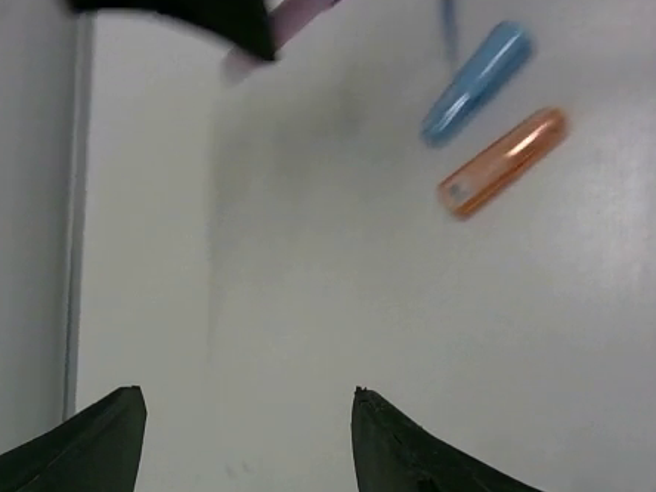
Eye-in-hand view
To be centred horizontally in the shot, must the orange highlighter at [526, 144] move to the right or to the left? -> Left
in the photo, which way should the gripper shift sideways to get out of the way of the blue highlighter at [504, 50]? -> Left
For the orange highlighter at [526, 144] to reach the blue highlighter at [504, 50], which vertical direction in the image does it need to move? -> Up
